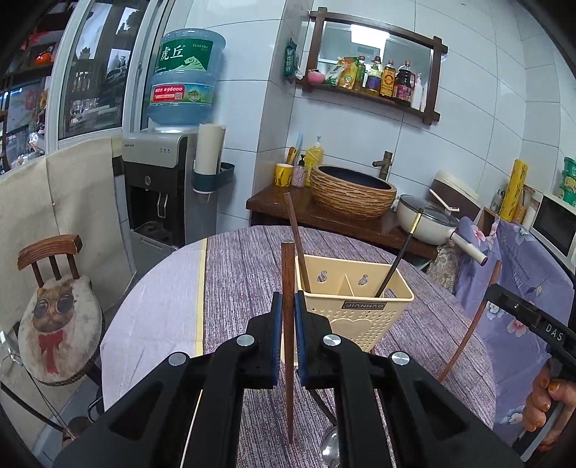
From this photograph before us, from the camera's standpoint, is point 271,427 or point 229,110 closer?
point 271,427

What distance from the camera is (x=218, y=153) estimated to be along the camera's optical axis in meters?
0.657

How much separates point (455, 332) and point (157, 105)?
1.100 m

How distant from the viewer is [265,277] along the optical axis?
45.2 cm

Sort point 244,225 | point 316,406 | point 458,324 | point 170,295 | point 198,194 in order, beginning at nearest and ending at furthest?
1. point 316,406
2. point 170,295
3. point 458,324
4. point 198,194
5. point 244,225

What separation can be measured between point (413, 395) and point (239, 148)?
0.919 meters

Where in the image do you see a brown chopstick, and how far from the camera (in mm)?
(288, 281), 113 mm

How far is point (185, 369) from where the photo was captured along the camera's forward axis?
5.8cm

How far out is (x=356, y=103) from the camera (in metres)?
0.957

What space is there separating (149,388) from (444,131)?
1.380 m

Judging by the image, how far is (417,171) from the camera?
1.023 m

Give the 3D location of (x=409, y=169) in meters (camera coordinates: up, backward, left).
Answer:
(0.393, -1.033, -0.659)

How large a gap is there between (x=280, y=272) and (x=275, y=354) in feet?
1.315

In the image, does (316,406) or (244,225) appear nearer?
(316,406)

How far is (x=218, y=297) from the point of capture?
0.381m

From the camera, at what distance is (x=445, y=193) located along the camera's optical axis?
0.833 meters

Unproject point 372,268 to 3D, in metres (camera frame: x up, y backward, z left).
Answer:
(-0.036, -0.282, -0.114)

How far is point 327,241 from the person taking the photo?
64.4 centimetres
